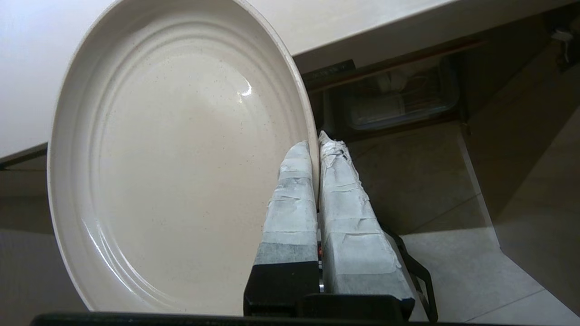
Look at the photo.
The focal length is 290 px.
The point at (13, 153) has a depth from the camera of 15.7 in.
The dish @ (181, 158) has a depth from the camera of 7.5 in.
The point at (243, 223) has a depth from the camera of 6.8 in.
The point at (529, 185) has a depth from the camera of 20.4 in.
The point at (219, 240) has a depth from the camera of 7.1 in.
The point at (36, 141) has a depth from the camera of 14.9 in.
